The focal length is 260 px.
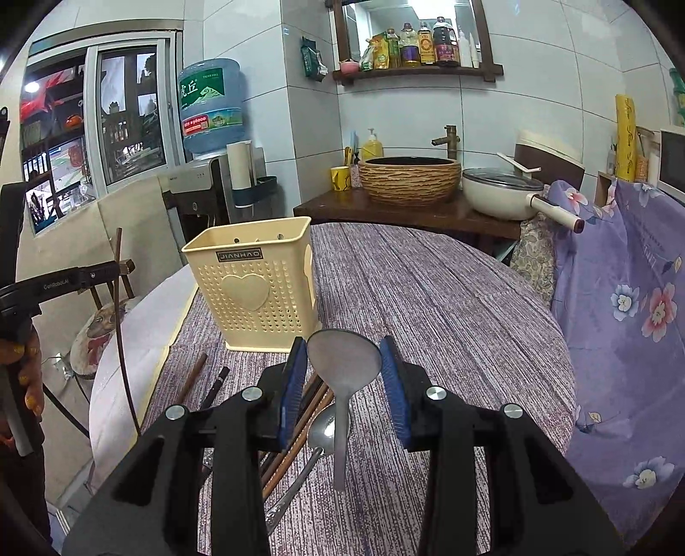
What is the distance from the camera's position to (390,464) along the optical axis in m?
0.187

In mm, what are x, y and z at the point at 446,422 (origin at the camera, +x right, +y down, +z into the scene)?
(29, 41, 62)

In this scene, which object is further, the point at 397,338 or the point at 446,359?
the point at 397,338

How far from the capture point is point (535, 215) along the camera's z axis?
2.032ft

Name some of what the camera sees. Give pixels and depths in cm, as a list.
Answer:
- holder [253, 291]: 27.4 cm
- metal spoon [342, 410]: 10.7 cm

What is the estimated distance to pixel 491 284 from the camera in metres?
0.410

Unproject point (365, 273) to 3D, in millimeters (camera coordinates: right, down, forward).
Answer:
(42, -7, 482)

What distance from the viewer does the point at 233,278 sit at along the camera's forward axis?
0.873 feet

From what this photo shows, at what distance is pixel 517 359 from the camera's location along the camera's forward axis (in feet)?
0.870

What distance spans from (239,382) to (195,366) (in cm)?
7.4

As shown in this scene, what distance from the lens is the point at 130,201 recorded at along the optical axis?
29.85 inches

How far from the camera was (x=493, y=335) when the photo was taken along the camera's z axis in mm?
309

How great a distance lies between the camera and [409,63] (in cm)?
80.0

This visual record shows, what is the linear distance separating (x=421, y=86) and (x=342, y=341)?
4.013ft

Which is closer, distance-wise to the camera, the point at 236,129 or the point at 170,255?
the point at 236,129

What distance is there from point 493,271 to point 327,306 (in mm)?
320

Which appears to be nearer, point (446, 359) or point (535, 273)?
point (446, 359)

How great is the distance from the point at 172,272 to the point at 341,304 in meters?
0.964
